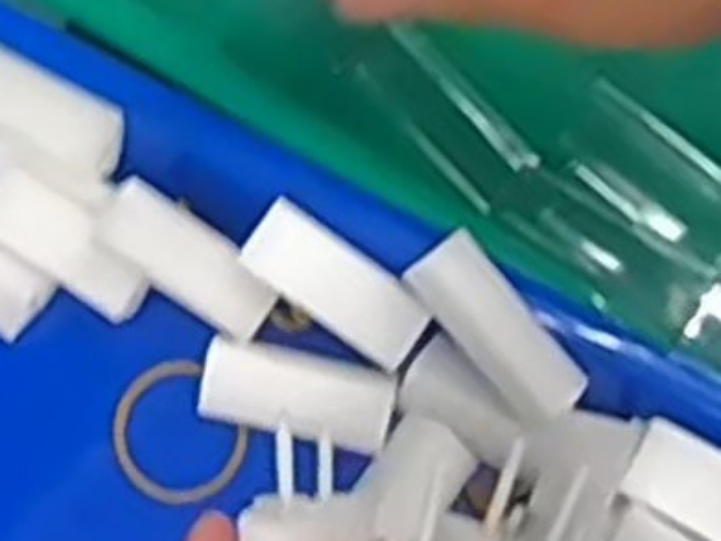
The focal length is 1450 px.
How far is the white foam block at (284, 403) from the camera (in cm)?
34.4
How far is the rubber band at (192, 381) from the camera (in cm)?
34.9
